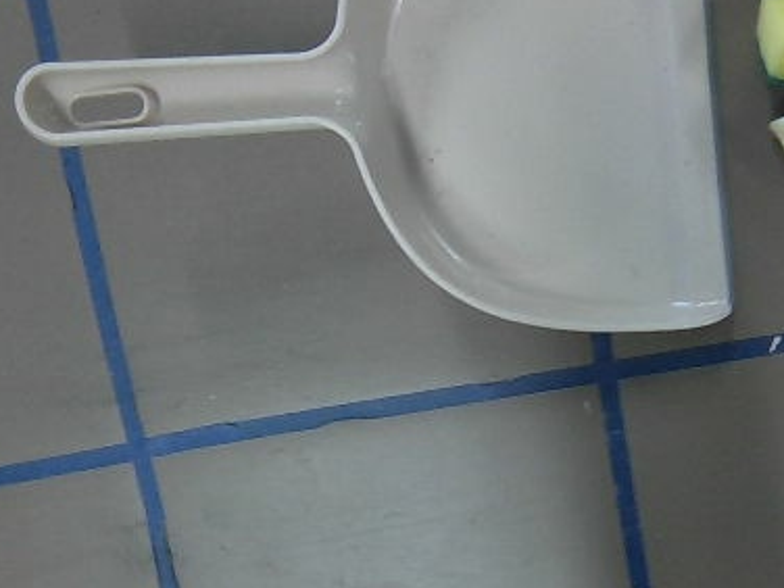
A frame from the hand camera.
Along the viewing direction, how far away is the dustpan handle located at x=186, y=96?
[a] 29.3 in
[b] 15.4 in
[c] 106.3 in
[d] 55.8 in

[b]

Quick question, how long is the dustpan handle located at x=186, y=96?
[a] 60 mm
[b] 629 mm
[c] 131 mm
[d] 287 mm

[c]

